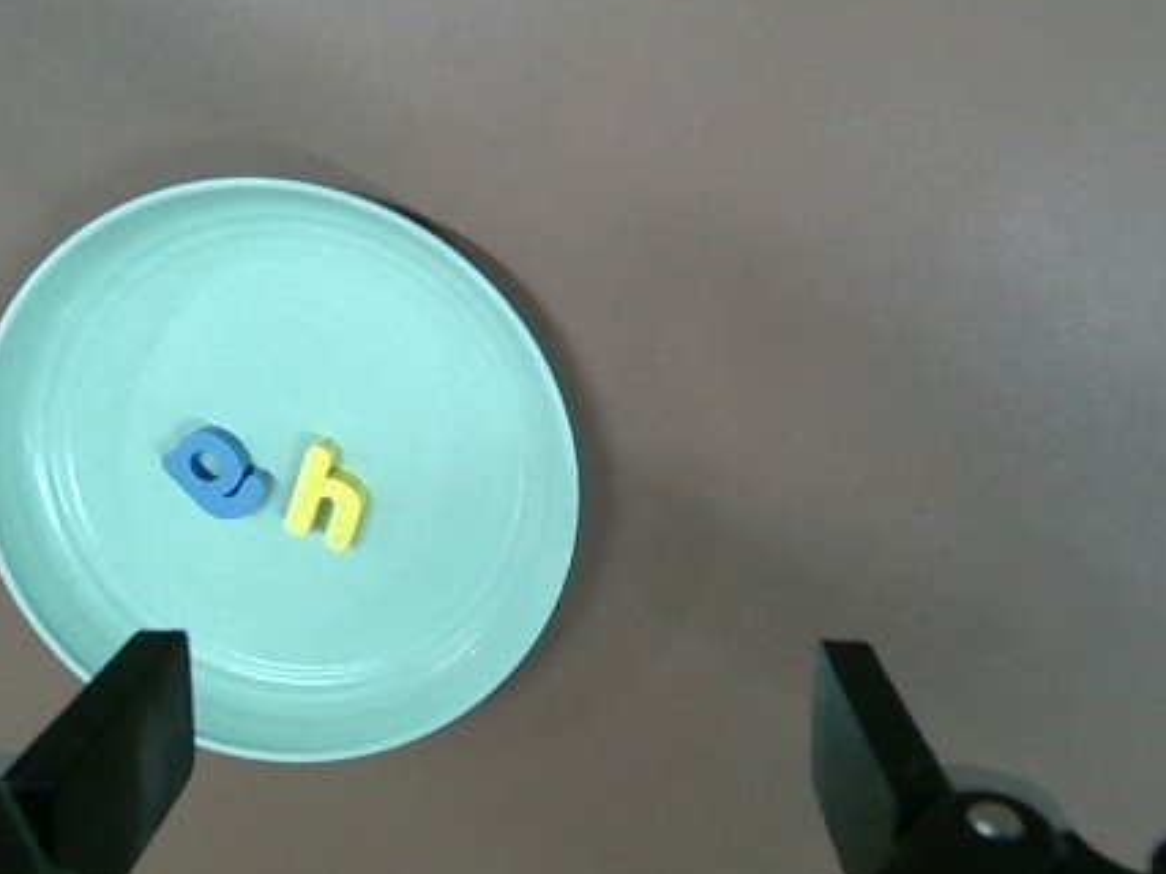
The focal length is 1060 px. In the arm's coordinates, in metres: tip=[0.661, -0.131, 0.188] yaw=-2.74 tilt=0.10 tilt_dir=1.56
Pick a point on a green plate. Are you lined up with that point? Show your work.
Green plate: pixel (484, 364)
Going straight down, the gripper lands at: (559, 394)
Offset right in the picture ≈ -0.025 m
Offset up in the picture ≈ 0.004 m
Picture right, in the arm's axes = (cos(yaw), sin(yaw)) = (cos(-2.74), sin(-2.74)) = (-0.920, -0.391)
Picture up, in the arm's axes = (-sin(yaw), cos(yaw)) = (0.391, -0.920)
Move = offset right × picture right + offset up × picture up = -0.025 × (-0.920, -0.391) + 0.004 × (0.391, -0.920) = (0.025, 0.006) m
Goal = tip + move = (0.661, -0.131) + (0.025, 0.006) = (0.686, -0.125) m
Length of the move = √(0.025² + 0.006²) = 0.026 m
Lined up (within 0.02 m)? 0.026 ≥ 0.02, so no
